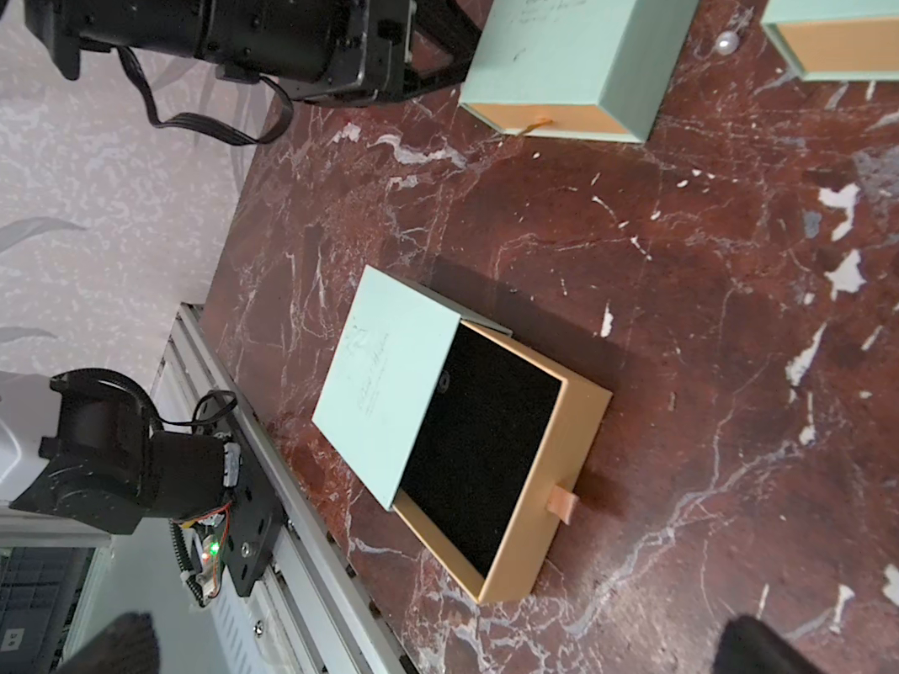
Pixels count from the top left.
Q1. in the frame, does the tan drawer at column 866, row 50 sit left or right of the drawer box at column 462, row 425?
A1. right

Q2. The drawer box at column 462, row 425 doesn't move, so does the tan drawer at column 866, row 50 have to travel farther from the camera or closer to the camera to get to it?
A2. farther

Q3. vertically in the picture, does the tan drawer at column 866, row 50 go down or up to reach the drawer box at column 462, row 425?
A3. down

